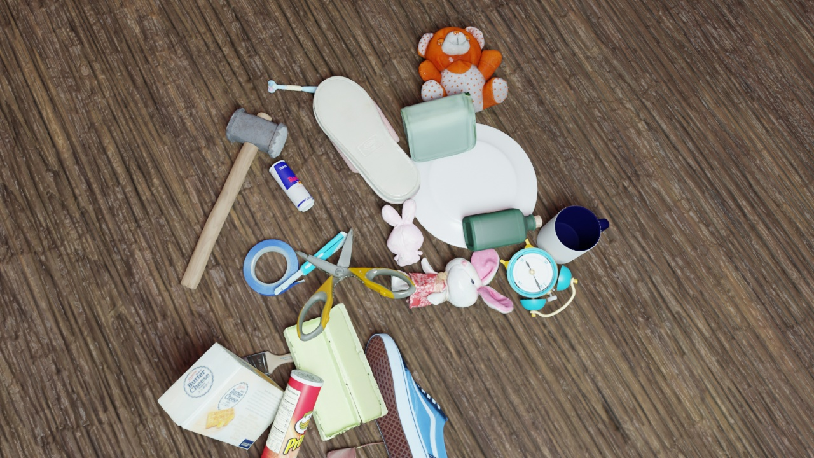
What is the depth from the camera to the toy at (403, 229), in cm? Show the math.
Opposite edges: (388, 204), (402, 266)
True size across the line of sight ≈ 10.8 cm
Size in pixels = sqrt((402 - 388)^2 + (266 - 204)^2) = 64 px
Focal length ≈ 580 px
Distance from the camera = focal length * true size / size in pixels = 580 * 10.8 / 64 = 97.9 cm
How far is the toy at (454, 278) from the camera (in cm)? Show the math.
Opposite edges: (408, 304), (513, 304)
True size across the line of sight ≈ 17.4 cm
Size in pixels = 513 - 408 = 105 px
Distance from the camera = focal length * true size / size in pixels = 580 * 17.4 / 105 = 96.1 cm
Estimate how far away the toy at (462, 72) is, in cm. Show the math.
Opposite edges: (421, 89), (507, 89)
True size across the line of sight ≈ 16.0 cm
Size in pixels = 507 - 421 = 86 px
Distance from the camera = focal length * true size / size in pixels = 580 * 16.0 / 86 = 107.9 cm
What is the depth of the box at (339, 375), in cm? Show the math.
Opposite edges: (295, 324), (339, 434)
True size across the line of sight ≈ 18.8 cm
Size in pixels = sqrt((339 - 295)^2 + (434 - 324)^2) = 118 px
Distance from the camera = focal length * true size / size in pixels = 580 * 18.8 / 118 = 92.4 cm
